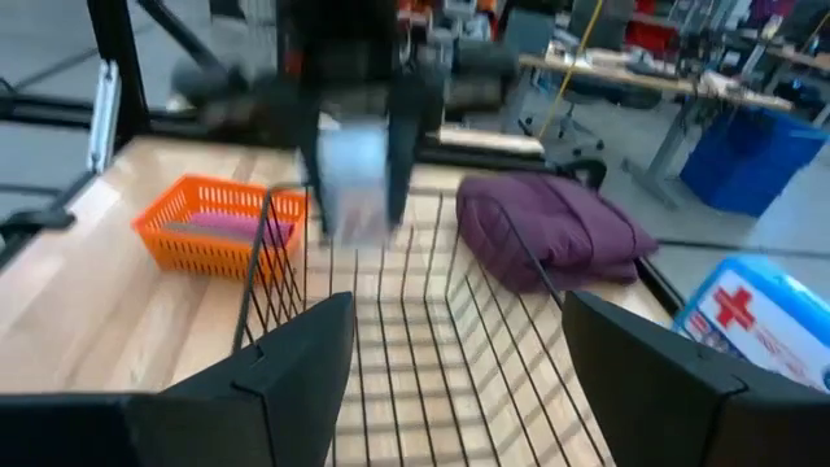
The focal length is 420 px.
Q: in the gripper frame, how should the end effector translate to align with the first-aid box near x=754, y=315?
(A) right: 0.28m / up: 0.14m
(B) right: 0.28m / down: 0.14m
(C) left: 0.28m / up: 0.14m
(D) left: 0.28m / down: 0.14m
(B)
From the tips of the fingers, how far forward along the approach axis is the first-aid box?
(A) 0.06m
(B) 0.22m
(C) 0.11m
(B)
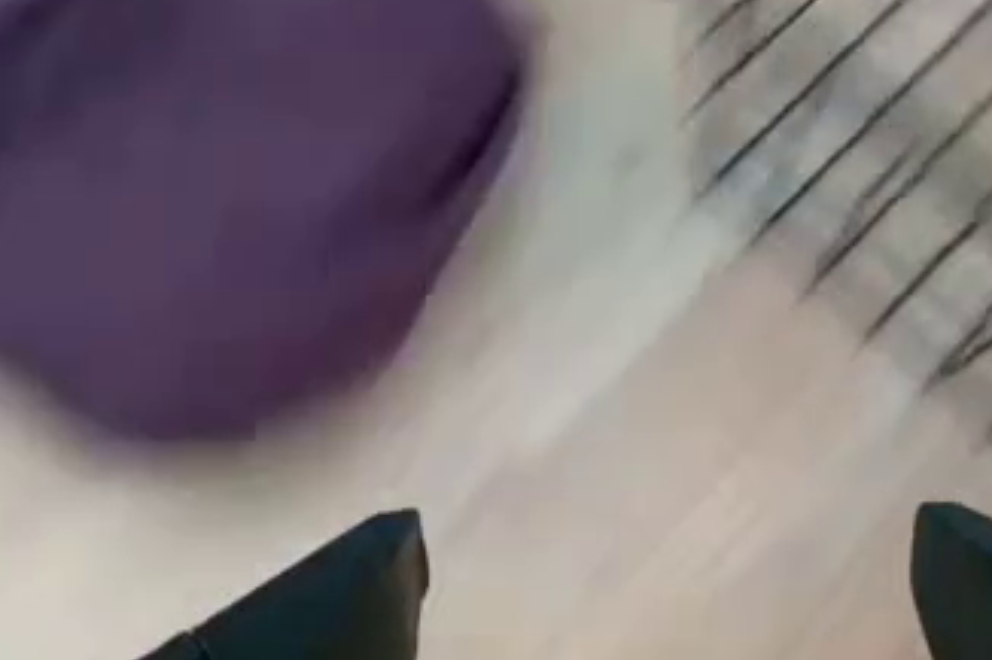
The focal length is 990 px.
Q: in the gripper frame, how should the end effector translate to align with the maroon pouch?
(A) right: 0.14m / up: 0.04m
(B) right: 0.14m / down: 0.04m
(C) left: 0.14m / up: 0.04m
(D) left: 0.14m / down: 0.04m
(C)
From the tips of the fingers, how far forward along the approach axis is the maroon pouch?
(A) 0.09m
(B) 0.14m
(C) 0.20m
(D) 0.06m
(C)
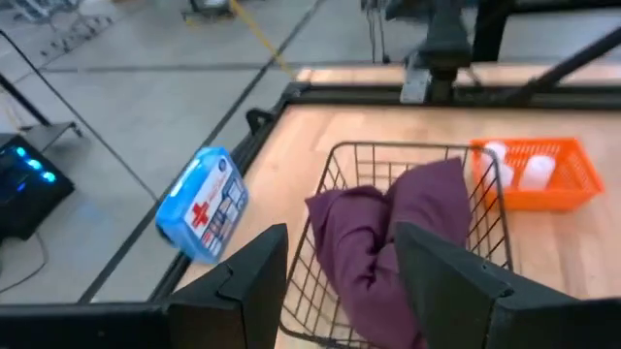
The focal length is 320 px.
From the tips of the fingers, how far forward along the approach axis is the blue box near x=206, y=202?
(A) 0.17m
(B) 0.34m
(B)
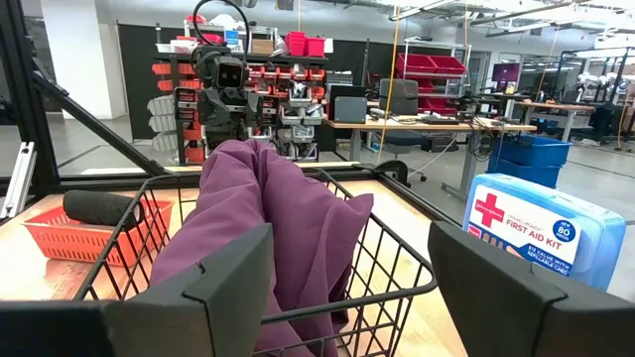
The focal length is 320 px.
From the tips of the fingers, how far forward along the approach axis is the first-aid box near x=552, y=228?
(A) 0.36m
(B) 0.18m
(B)
